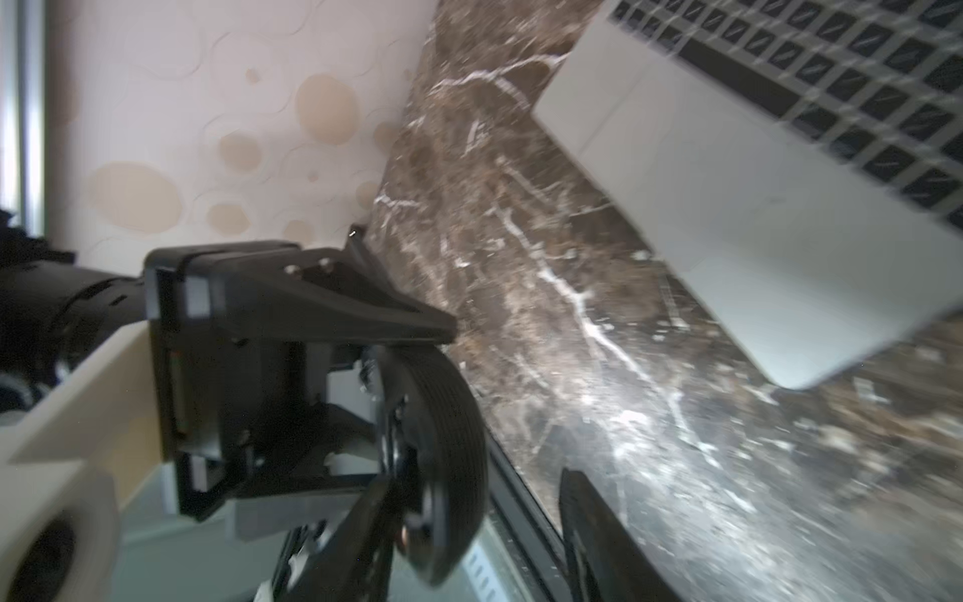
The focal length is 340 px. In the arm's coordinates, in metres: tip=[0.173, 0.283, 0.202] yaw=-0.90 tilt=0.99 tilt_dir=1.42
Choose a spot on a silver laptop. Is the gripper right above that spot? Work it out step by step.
Silver laptop: pixel (764, 124)
Where the gripper would land: (482, 491)
Offset right in the picture ≈ 0.062 m
Offset up in the picture ≈ 0.170 m
Picture right, in the arm's axes = (cos(yaw), sin(yaw)) = (cos(-0.90), sin(-0.90)) = (0.622, -0.783)
Picture up, in the arm's axes = (-sin(yaw), cos(yaw)) = (0.783, 0.622)
Move = offset right × picture right + offset up × picture up = 0.062 × (0.622, -0.783) + 0.170 × (0.783, 0.622) = (0.172, 0.057) m
Target = tip + move = (0.173, 0.283) + (0.172, 0.057) = (0.345, 0.340) m
Length of the move = √(0.172² + 0.057²) = 0.181 m
Lined up (within 0.02 m)? 0.181 ≥ 0.02, so no
